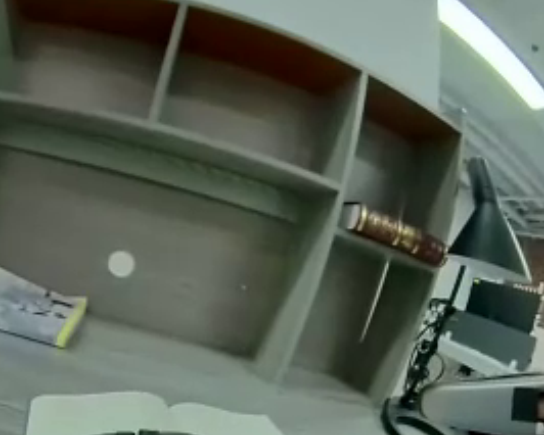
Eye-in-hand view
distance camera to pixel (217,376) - 44.3 cm.
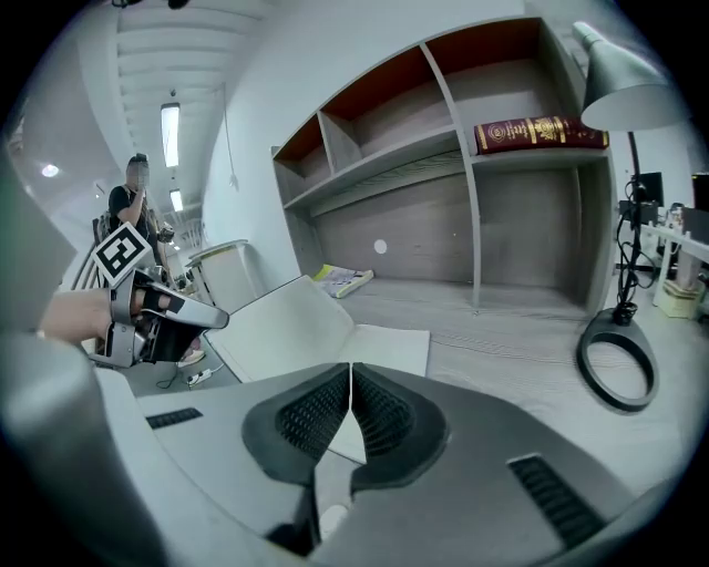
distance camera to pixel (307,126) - 40.9 cm.
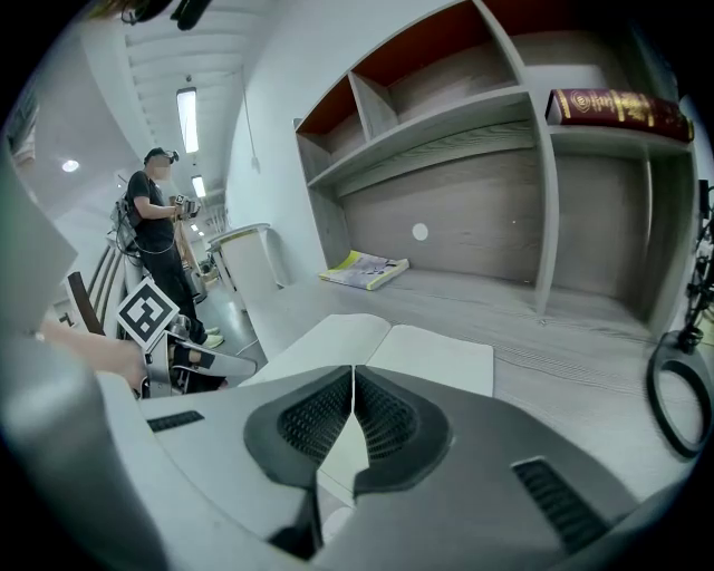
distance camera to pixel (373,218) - 56.4 cm.
